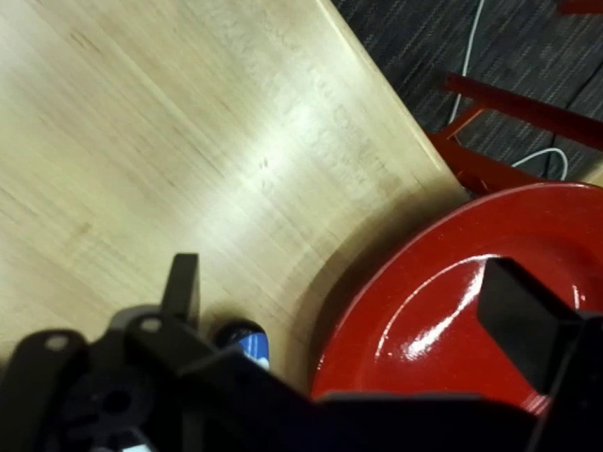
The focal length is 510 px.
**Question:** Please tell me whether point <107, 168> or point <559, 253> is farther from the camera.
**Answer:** point <559, 253>

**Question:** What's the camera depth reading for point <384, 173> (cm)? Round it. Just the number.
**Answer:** 29

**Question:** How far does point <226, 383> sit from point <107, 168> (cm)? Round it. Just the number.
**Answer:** 17

